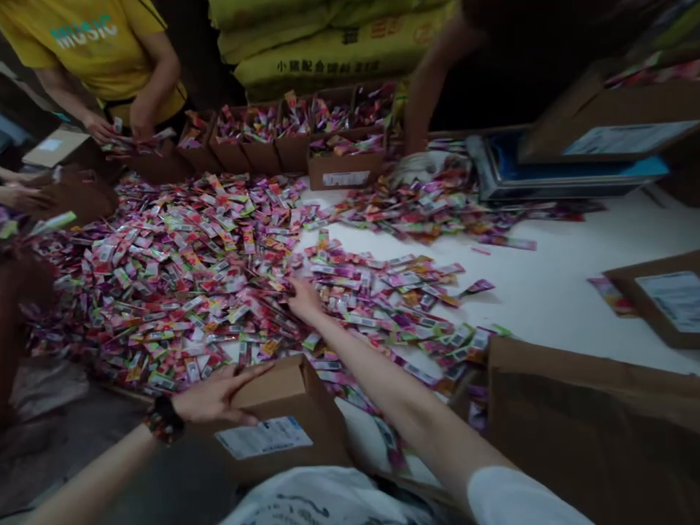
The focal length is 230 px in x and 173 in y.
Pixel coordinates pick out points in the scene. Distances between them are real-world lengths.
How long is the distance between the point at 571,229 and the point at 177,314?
1094 mm

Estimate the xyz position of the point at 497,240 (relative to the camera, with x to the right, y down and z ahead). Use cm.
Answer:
(35.0, -7.6, 77.6)

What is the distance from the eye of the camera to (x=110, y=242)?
44.6 centimetres

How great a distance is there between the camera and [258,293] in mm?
455

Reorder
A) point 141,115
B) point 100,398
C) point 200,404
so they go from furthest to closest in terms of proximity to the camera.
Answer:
1. point 141,115
2. point 100,398
3. point 200,404

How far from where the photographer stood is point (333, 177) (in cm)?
72.5

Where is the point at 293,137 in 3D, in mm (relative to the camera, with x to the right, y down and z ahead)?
(-154, -473, 638)

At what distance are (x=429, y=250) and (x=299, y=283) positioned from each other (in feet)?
1.366

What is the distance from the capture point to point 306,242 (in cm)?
69.1

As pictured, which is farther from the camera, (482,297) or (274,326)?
(482,297)

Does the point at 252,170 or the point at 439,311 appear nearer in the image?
the point at 439,311

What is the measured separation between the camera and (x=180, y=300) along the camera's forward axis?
21.83 inches

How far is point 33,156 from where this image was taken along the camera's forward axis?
1.667 ft

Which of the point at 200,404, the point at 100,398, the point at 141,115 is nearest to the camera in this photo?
the point at 200,404

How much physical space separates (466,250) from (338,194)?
0.405 metres

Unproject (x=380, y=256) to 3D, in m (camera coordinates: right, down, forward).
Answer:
(0.074, -0.021, 0.708)

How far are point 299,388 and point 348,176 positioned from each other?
708 mm

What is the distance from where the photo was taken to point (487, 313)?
26.74 inches

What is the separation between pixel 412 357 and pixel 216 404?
45.8 cm

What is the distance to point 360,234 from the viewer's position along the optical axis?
0.733 m

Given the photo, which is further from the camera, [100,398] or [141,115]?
[141,115]

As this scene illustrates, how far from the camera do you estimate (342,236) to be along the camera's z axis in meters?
0.721

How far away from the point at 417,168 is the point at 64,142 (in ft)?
4.173
